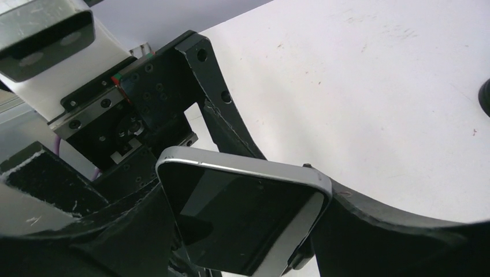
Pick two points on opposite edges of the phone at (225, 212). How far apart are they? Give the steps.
Physical size ≈ 6.5 cm
Endpoints: (168, 203), (313, 227)
Apparent size = √((313 - 168)² + (227 - 203)²) = 147 px
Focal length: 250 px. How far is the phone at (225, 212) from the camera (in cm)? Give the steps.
Depth = focal length · physical size / apparent size = 250 · 6.5 / 147 = 11.1 cm
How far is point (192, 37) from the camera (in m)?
0.158
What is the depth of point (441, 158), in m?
0.343
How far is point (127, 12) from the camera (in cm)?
61.1
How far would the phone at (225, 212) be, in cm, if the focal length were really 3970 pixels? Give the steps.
Depth = focal length · physical size / apparent size = 3970 · 6.5 / 147 = 175.5 cm
